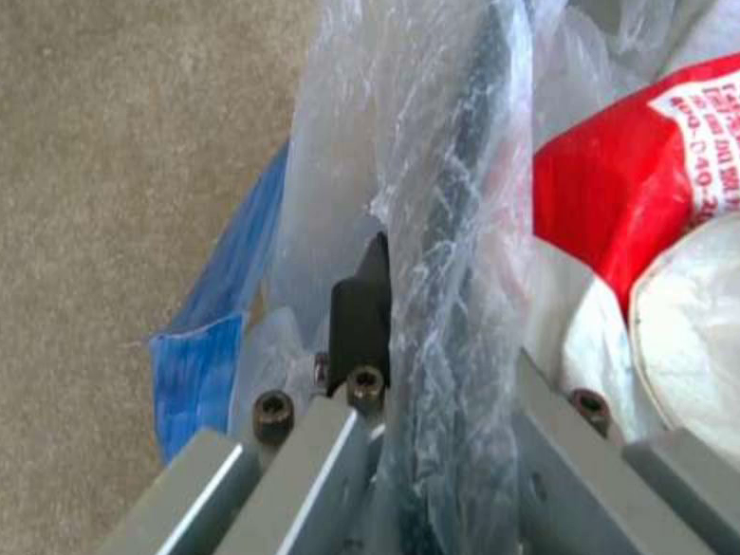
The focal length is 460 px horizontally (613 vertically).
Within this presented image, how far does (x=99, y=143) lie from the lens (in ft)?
1.240

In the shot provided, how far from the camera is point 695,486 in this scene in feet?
0.251

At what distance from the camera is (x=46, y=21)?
37.6cm

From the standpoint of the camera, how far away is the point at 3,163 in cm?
35.5

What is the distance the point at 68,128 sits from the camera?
372mm

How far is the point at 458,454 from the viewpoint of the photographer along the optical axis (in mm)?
92

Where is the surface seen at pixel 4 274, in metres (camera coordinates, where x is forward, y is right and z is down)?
(0.346, -0.286, -0.002)

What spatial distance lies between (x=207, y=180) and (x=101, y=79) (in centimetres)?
10.9

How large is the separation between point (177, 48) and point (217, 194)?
0.107 meters

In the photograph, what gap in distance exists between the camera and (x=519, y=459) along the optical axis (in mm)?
92

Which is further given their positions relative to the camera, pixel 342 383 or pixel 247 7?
pixel 247 7

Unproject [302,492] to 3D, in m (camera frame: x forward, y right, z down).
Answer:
(0.075, -0.011, 0.026)

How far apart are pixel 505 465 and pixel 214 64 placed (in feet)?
1.329

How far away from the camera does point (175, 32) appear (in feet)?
1.341

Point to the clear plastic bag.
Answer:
(430, 148)

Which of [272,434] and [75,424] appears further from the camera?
[75,424]

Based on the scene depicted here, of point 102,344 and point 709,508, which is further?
point 102,344

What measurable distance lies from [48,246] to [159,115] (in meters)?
0.121
